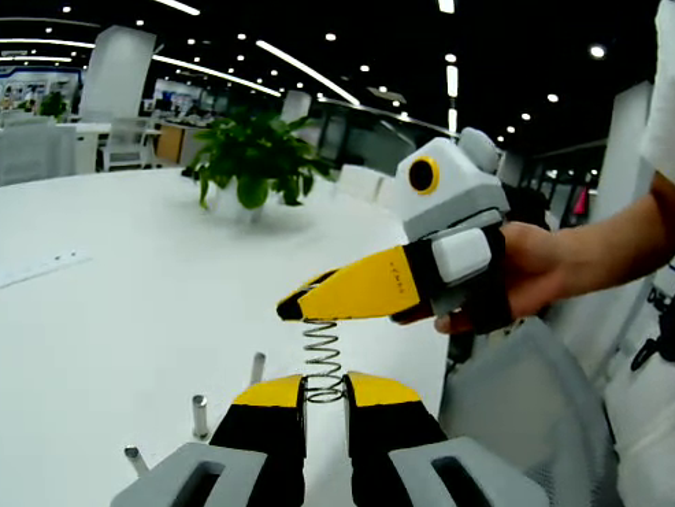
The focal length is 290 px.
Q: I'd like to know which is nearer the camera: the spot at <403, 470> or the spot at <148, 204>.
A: The spot at <403, 470>
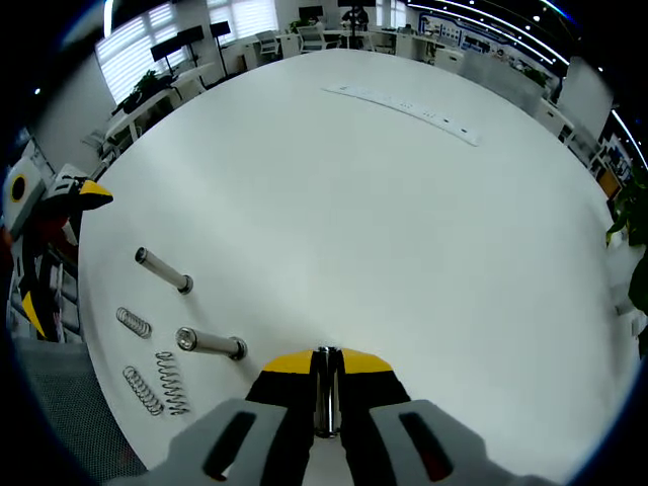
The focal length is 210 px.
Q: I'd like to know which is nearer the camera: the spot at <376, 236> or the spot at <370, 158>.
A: The spot at <376, 236>
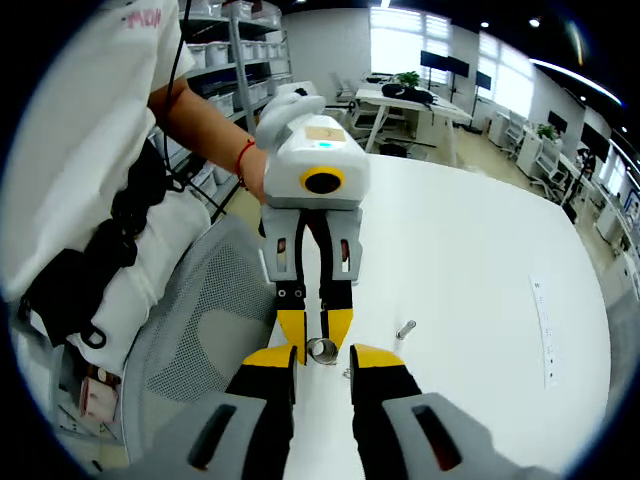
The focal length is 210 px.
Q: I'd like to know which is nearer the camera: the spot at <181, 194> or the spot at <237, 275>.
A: The spot at <181, 194>
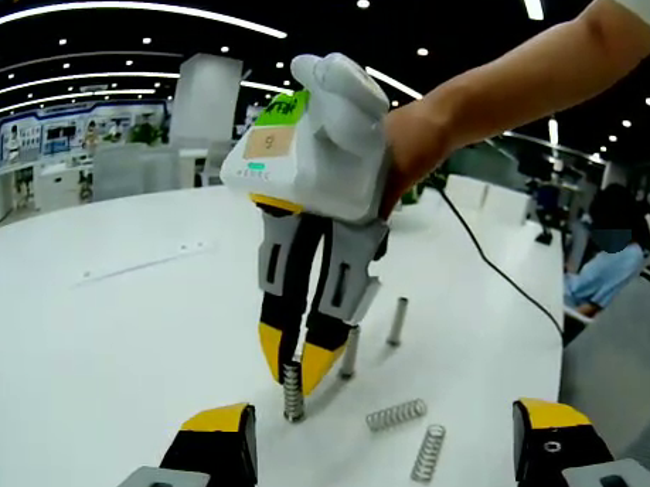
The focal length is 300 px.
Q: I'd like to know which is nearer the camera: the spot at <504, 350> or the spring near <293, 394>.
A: The spring near <293, 394>
